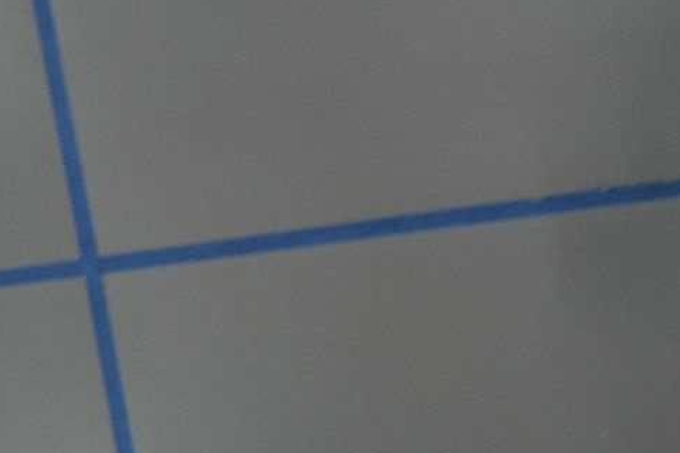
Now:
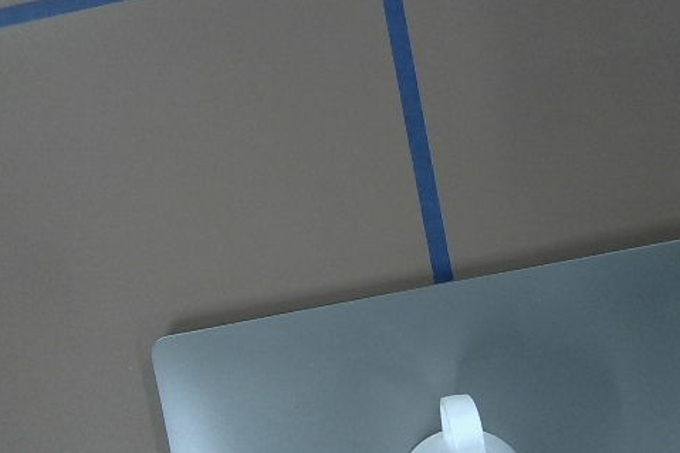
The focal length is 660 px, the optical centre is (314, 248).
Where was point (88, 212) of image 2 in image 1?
out of view
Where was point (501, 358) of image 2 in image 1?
out of view
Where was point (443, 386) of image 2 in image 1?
out of view
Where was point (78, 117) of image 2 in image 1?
out of view
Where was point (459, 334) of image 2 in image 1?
out of view
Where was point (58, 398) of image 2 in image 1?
out of view
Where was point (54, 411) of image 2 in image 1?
out of view
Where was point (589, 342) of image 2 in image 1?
out of view
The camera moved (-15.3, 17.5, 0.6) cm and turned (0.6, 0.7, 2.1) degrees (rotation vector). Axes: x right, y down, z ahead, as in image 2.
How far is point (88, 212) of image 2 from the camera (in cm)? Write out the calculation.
Same point in image 1: out of view, so can't triangulate
Depth by eye ≈ 34.9 cm
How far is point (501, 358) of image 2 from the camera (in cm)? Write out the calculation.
Same point in image 1: out of view, so can't triangulate
Depth by eye ≈ 33.2 cm
